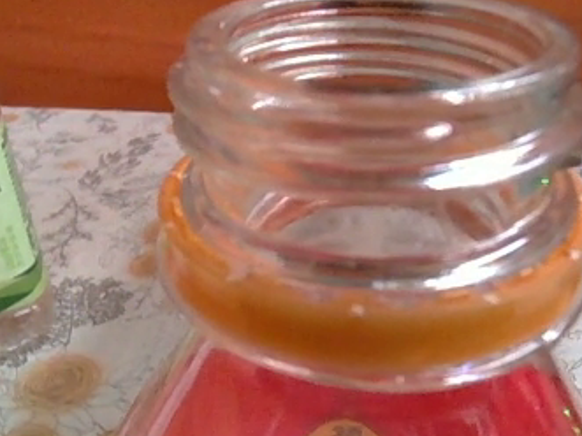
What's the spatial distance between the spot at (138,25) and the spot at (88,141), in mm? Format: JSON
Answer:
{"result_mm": 139}
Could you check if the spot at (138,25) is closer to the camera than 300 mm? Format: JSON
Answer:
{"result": false}
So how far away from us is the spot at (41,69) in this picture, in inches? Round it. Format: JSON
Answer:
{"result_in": 28}
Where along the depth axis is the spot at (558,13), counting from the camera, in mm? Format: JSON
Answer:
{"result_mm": 587}
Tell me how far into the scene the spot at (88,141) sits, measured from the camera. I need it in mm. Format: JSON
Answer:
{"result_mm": 591}
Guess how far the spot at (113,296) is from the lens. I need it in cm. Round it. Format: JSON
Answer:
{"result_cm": 40}
